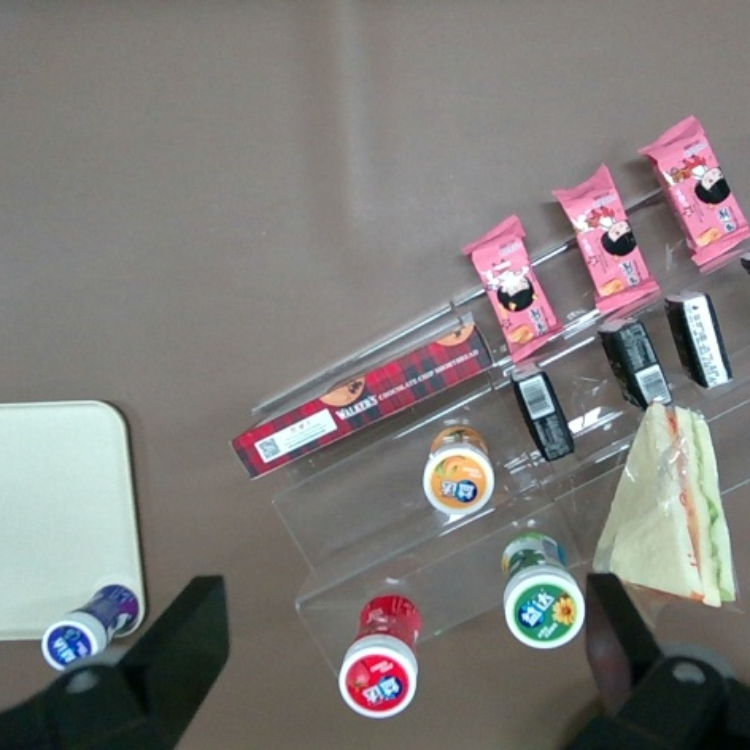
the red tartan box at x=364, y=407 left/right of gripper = left
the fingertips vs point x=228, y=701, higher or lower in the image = higher
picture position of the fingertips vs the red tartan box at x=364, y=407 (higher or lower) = lower
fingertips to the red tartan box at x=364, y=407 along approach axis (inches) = 14.8
